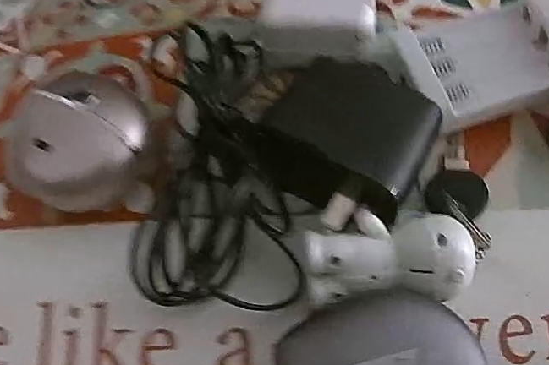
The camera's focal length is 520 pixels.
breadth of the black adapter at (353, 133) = 5.1 centimetres
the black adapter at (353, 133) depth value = 15.8 centimetres
